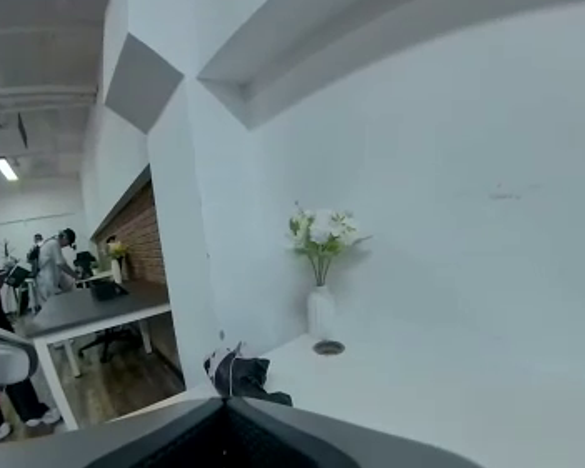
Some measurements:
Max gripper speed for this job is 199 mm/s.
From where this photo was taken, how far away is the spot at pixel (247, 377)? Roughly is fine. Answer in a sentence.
The spot at pixel (247, 377) is at a depth of 317 millimetres.
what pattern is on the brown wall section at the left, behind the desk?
brick pattern
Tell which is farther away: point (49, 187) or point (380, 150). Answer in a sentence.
Of point (49, 187) and point (380, 150), the camera is farther from point (49, 187).
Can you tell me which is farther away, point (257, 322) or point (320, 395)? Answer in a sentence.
In this photo, of point (257, 322) and point (320, 395), the more distant one is point (257, 322).
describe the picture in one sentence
A wide-angle view of a white surface against a white wall with a white vase of flowers and a crumpled black item, and an office area with desks and people on the left.
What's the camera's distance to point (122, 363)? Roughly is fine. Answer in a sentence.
Measured from the camera, point (122, 363) is 1735 millimetres away.
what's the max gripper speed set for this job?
199 mm/s
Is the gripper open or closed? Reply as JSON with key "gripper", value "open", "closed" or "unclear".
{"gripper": "unclear"}
